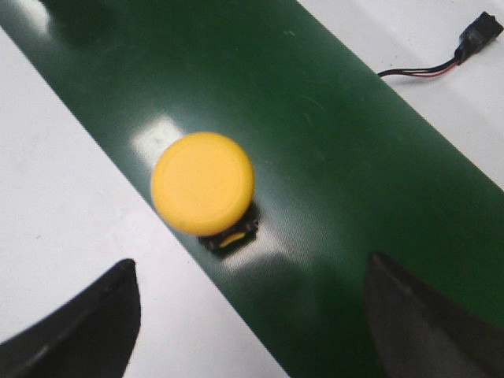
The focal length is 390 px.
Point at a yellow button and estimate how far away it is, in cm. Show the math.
Pixel: (201, 185)
Edges: (166, 221), (239, 147)
Size in the image = √((239 - 166)² + (221 - 147)²) = 104 px
Physical size ≈ 4.0 cm
Depth = focal length · physical size / size in the image = 390 · 4.0 / 104 = 15.0 cm
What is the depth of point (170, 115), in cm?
22.7
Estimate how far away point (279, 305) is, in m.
0.200
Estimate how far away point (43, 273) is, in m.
0.276
